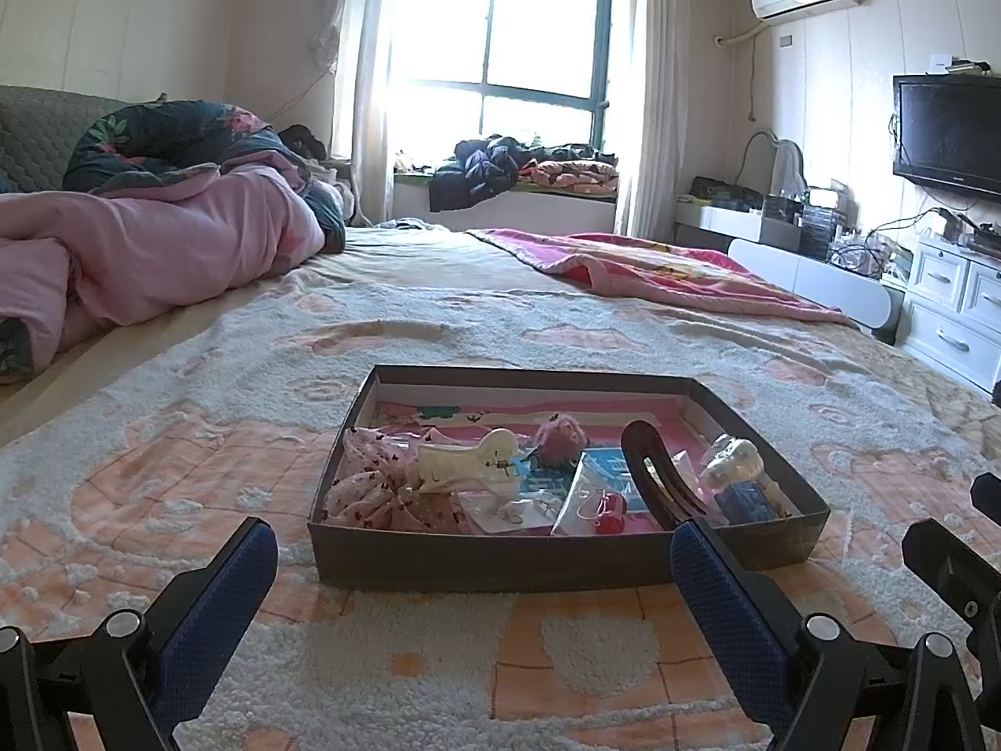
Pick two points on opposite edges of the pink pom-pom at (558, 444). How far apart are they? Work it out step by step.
True size ≈ 4.0 cm
Edges: (536, 461), (582, 427)
Size in the image = √((582 - 536)² + (461 - 427)²) = 57 px
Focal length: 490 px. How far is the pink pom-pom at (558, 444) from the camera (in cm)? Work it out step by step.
Depth = focal length · true size / size in the image = 490 · 4.0 / 57 = 34.4 cm
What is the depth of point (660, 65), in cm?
235.1
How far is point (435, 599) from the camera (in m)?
0.223
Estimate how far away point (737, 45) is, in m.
2.332
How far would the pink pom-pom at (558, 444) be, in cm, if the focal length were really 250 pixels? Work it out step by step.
Depth = focal length · true size / size in the image = 250 · 4.0 / 57 = 17.5 cm
